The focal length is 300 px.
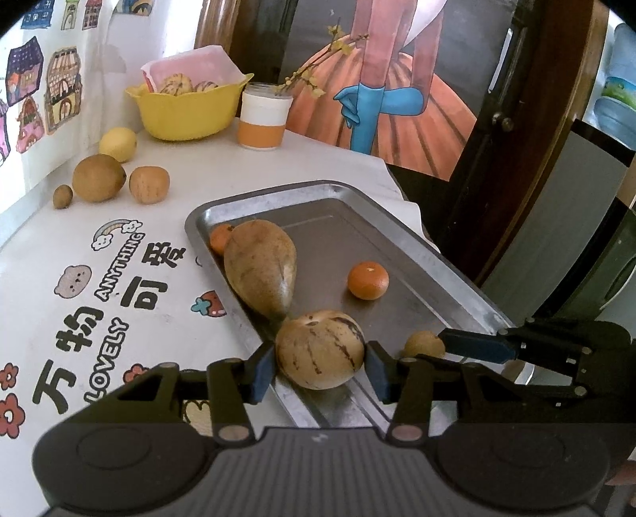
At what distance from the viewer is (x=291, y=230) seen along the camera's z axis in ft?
0.95

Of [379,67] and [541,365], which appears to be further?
[379,67]

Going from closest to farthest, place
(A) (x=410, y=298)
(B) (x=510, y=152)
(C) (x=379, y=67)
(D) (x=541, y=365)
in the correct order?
(D) (x=541, y=365) < (A) (x=410, y=298) < (C) (x=379, y=67) < (B) (x=510, y=152)

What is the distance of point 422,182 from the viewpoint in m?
0.88

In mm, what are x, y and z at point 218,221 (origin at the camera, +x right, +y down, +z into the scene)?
(-100, -54, 275)

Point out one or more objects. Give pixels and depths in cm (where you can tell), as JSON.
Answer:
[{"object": "large tan fruit", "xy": [260, 271], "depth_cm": 18.6}, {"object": "yellow bowl", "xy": [187, 111], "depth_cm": 35.2}, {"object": "smaller orange fruit", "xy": [220, 238]}, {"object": "mandarin", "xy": [368, 279], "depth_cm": 22.7}, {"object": "metal tray", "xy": [398, 235], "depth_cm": 30.3}, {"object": "striped melon", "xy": [320, 348], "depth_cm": 13.8}]

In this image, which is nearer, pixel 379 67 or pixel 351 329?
pixel 351 329

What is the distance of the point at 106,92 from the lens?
11.25 inches

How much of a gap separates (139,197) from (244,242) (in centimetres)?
16.2

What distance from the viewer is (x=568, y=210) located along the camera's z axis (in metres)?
0.53

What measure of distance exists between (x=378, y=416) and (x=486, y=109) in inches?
36.92

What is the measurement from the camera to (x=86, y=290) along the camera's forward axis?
6.90 inches

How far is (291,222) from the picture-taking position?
0.982 feet

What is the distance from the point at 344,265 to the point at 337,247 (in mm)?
27

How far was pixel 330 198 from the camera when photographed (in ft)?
1.15

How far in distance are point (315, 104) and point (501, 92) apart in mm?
590

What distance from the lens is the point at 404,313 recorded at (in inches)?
9.32

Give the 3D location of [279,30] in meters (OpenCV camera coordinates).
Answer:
(-0.103, -0.631, 0.555)
